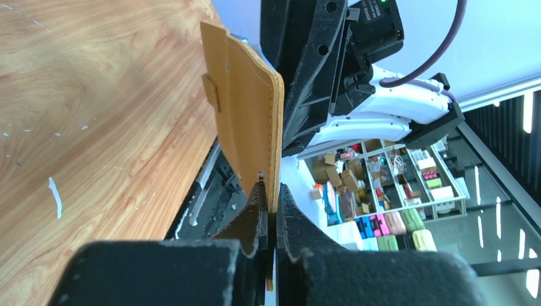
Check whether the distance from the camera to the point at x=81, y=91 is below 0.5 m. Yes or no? yes
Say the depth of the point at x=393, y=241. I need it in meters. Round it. 3.83
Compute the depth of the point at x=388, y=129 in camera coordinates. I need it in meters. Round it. 0.49
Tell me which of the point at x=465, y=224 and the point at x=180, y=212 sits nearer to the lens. point at x=180, y=212
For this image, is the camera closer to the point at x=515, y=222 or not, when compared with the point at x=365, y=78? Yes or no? no
